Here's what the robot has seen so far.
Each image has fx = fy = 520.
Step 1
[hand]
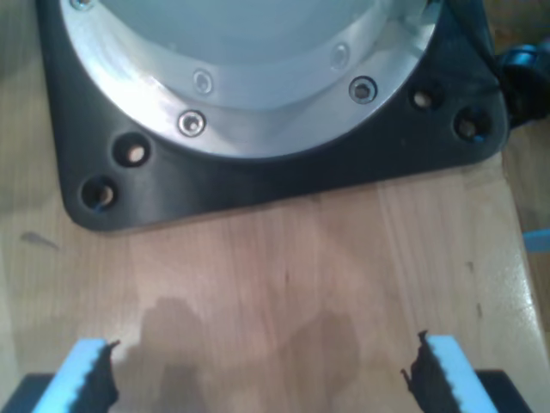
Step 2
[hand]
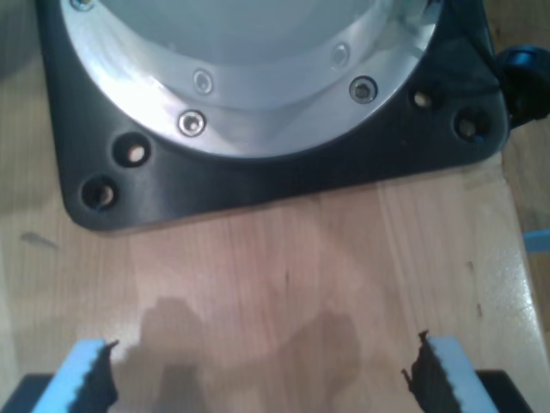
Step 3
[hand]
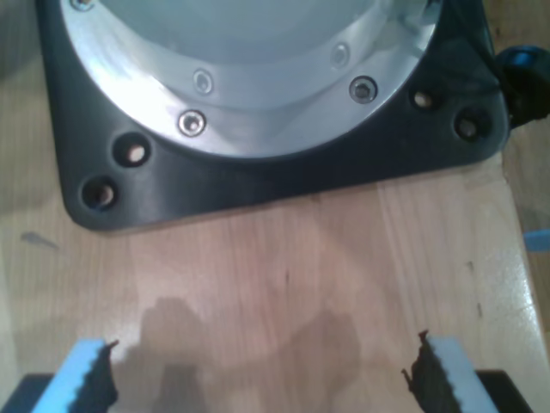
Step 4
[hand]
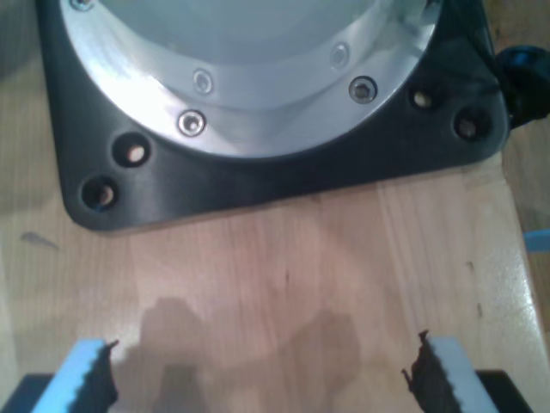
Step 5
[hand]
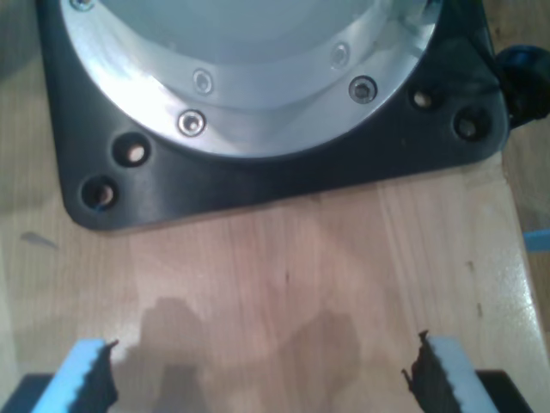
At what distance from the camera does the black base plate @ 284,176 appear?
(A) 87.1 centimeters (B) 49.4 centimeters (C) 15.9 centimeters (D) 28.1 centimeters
C
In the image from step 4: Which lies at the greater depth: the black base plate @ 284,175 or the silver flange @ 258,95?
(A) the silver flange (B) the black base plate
B
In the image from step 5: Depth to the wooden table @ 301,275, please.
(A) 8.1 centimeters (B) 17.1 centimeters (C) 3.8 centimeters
B
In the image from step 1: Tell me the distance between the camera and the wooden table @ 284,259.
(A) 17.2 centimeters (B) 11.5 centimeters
A
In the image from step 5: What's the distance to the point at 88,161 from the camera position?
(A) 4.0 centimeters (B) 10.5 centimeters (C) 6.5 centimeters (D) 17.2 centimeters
D
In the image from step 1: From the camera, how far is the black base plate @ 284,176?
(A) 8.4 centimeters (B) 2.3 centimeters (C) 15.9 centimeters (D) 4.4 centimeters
C
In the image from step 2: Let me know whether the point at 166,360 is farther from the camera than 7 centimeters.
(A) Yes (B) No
A
